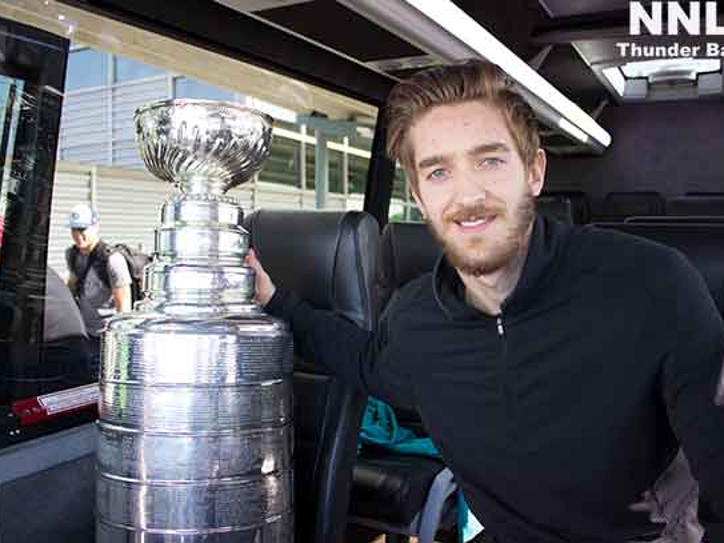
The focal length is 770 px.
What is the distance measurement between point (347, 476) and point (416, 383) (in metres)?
0.42

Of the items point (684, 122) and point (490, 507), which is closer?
point (490, 507)

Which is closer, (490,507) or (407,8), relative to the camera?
(490,507)

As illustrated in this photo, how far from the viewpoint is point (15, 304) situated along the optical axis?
2.02m

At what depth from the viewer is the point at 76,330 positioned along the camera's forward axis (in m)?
2.25

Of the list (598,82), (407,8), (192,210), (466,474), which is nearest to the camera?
(192,210)

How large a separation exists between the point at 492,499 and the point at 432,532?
0.75 m

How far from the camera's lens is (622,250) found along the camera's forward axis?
1655mm

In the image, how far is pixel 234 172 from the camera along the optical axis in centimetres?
174

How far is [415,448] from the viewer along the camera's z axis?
2.82 metres

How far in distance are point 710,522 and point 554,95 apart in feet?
12.3

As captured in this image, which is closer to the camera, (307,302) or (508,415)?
(508,415)

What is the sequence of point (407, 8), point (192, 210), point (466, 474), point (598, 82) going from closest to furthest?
point (192, 210) < point (466, 474) < point (407, 8) < point (598, 82)

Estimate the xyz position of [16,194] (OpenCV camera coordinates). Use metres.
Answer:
(-0.89, -0.20, 1.97)

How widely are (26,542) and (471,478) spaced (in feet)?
3.52

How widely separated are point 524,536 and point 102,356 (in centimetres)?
103

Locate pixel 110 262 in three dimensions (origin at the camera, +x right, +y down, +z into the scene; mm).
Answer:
(-776, -29, 2354)

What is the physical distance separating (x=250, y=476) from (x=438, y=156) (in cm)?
80

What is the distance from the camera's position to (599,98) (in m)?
9.51

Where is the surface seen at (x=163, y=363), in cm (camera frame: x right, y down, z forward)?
(-39, 18, 150)

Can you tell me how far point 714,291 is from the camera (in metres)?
2.58

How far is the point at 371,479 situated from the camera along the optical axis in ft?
8.44

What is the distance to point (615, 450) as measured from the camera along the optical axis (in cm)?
161
